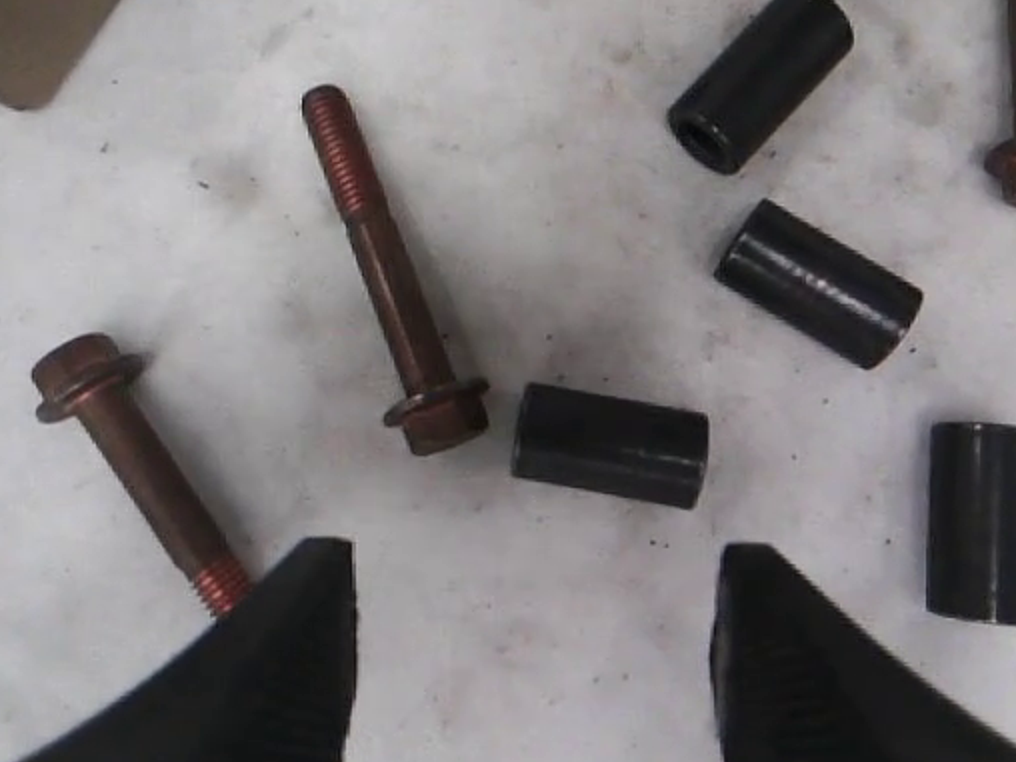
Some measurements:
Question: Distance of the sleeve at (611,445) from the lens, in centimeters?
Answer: 17.3

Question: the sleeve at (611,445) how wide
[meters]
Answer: 0.017

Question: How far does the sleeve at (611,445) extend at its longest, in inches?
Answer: 1.3

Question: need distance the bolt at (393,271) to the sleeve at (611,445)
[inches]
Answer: 2.0

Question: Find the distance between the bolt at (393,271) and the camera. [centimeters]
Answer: 18.3

